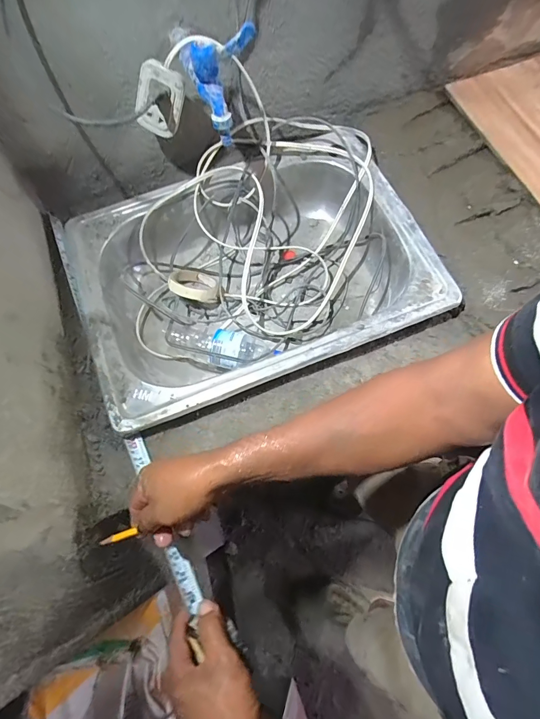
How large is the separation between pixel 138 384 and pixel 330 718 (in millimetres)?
1290

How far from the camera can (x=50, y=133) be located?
533mm

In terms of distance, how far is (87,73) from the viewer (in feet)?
1.600

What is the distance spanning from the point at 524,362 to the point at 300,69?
0.618 meters

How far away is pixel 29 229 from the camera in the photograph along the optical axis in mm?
549

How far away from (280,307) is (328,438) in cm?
36.7

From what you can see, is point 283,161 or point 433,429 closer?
point 433,429

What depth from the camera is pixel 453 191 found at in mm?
654

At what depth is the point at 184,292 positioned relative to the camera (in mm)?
619

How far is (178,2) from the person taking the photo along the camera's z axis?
1.463ft

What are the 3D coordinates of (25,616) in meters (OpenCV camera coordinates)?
(-0.204, 0.215, 0.301)

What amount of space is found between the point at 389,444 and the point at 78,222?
59.0 centimetres

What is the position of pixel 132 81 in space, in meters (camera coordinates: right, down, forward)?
(-0.196, -0.398, 0.513)

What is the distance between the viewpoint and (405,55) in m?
0.636

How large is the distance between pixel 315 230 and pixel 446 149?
281 mm

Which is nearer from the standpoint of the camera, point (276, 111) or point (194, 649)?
point (194, 649)

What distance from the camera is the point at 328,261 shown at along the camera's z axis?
2.324 ft

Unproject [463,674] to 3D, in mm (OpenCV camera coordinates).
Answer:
(138, 224, 256)

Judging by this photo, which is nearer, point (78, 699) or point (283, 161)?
point (283, 161)

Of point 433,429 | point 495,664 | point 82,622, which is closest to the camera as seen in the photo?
point 495,664

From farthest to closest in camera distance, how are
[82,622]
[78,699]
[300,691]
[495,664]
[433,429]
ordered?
[300,691] > [78,699] > [82,622] > [433,429] > [495,664]

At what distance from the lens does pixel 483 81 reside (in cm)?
74.8

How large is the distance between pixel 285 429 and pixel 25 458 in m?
0.263
